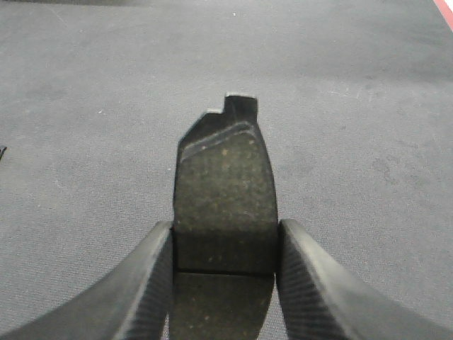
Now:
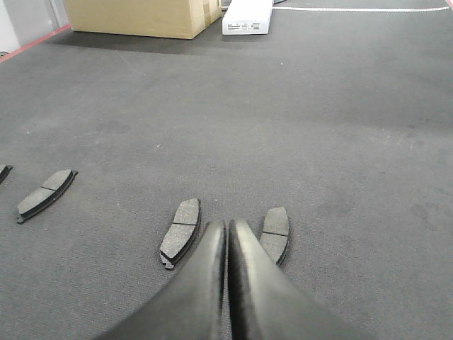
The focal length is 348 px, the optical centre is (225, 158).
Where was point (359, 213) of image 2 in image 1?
[321, 172]
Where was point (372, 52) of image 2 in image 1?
[328, 0]
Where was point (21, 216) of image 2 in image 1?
out of view
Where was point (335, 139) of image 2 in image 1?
[293, 95]
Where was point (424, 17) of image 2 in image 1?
out of view
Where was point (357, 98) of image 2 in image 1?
[315, 49]
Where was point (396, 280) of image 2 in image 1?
[360, 240]
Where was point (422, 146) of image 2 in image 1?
[381, 98]
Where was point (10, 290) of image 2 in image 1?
out of view
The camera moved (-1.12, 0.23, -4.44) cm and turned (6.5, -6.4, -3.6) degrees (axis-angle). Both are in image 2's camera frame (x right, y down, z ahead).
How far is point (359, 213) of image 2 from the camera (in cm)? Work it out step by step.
Same point in image 1: (321, 172)
Lens distortion: small
Without the rotation = (321, 172) rotated by (-6.5, 6.4, 3.6) degrees = (363, 221)
Shift in y = 221 − 213 = 8 px, too small to triangulate
Depth by eye ≈ 46.5 cm
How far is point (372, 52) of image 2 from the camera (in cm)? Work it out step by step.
Same point in image 1: (328, 0)
Lens distortion: small
Without the rotation = (328, 0) rotated by (-6.5, 6.4, 3.6) degrees = (375, 48)
Shift in y = 48 − 52 = -4 px, too small to triangulate
Depth by eye ≈ 89.0 cm
